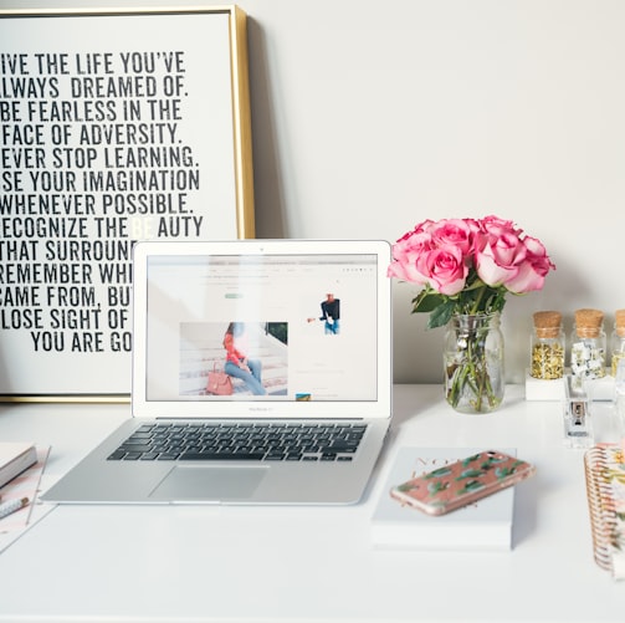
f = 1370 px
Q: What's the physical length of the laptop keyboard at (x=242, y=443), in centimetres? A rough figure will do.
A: 29 centimetres.
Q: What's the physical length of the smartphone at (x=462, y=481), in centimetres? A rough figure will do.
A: 14 centimetres.
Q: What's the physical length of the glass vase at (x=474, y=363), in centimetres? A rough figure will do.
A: 12 centimetres.
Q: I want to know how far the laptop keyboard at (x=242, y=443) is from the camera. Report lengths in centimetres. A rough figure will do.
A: 154 centimetres.
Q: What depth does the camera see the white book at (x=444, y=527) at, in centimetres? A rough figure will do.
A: 129 centimetres.
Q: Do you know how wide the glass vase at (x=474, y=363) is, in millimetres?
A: 71 millimetres.
